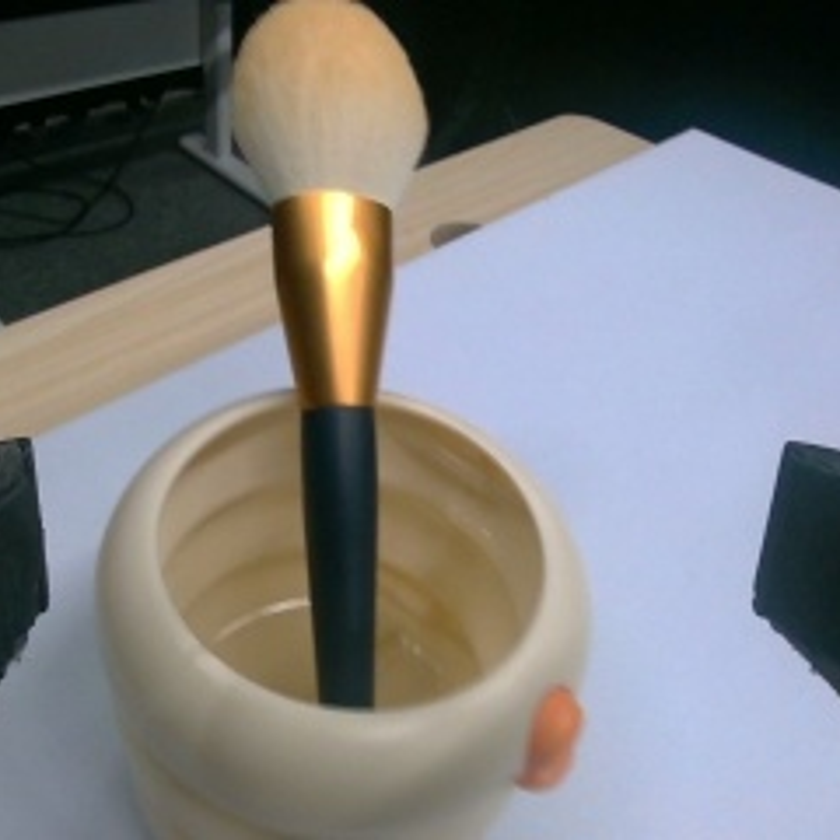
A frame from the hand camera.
<question>What length does the gold ferrule at [330, 225] have (inches)?</question>
<answer>I'd say 1.8 in.</answer>
<question>Measure the width of the gold ferrule at [330, 225] from the image. Answer in inches.</question>
<answer>Best guess: 1.0 in.</answer>
<question>So how far away from us is the cup at [264, 764] in this picture (inches)?</question>
<answer>5.1 in or so.</answer>
